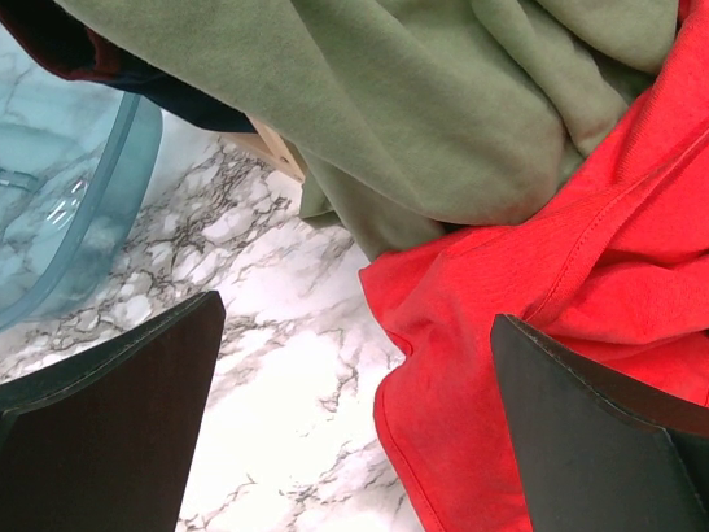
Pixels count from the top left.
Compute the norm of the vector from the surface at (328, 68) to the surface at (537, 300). 11.3cm
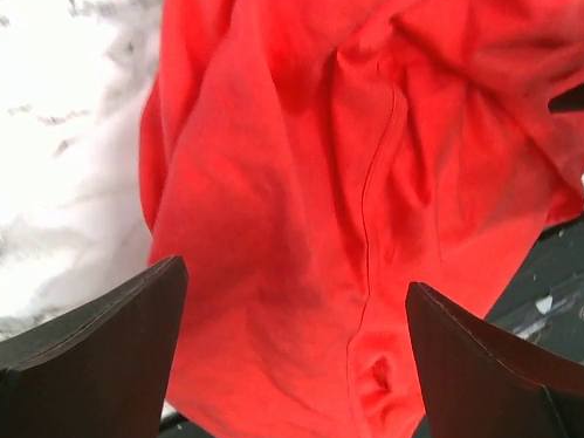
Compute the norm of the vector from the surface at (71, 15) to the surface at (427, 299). 17.6cm
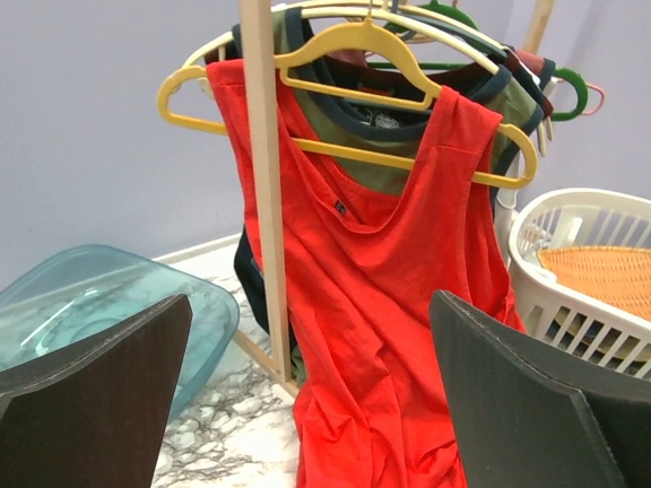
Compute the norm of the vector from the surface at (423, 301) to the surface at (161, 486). 39.8cm
